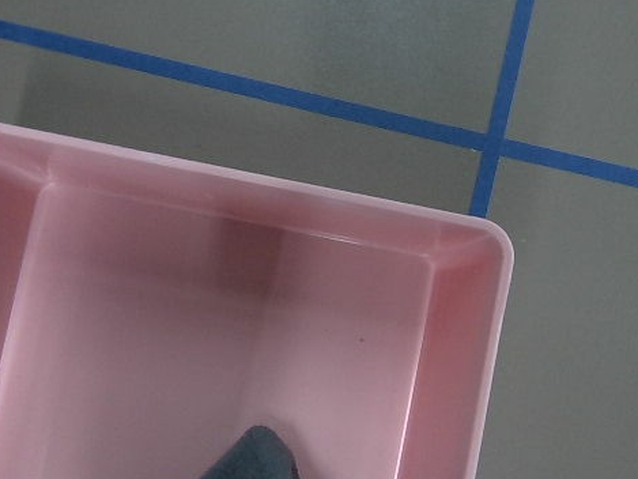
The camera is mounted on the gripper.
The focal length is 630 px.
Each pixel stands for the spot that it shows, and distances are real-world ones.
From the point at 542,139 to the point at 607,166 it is 4 cm.
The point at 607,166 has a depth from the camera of 36 cm.
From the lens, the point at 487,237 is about 25 cm away.
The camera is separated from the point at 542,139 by 36 cm.
